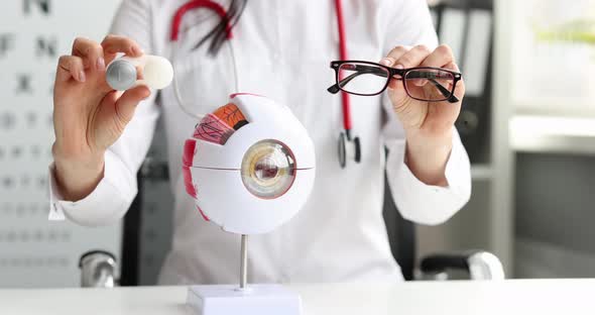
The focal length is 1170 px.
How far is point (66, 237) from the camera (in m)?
2.030
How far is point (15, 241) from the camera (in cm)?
202.2
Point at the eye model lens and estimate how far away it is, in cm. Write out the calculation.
Location: (268, 169)
Edges: (264, 198), (272, 140)
Span in pixels = sqrt((272 - 264)**2 + (198 - 140)**2) = 59 px
Actual span ~ 5.6 cm
Distance = focal length * actual span / span in pixels = 1170 * 5.6 / 59 = 111.1 cm
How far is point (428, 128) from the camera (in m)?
1.329
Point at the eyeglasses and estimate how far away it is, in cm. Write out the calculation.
Location: (383, 74)
Edges: (335, 75), (456, 85)
Span in pixels = sqrt((456 - 335)**2 + (85 - 75)**2) = 121 px
Actual span ~ 12.7 cm
Distance = focal length * actual span / span in pixels = 1170 * 12.7 / 121 = 122.8 cm
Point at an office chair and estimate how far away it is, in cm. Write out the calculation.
Location: (391, 219)
Edges: (86, 252), (497, 258)
Span in pixels = sqrt((497 - 86)**2 + (258 - 252)**2) = 411 px
Actual span ~ 61.3 cm
Distance = focal length * actual span / span in pixels = 1170 * 61.3 / 411 = 174.5 cm
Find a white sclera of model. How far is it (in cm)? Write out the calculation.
Location: (236, 175)
Edges: (223, 229), (285, 106)
Span in pixels = sqrt((285 - 223)**2 + (229 - 106)**2) = 138 px
Actual span ~ 13.4 cm
Distance = focal length * actual span / span in pixels = 1170 * 13.4 / 138 = 113.6 cm
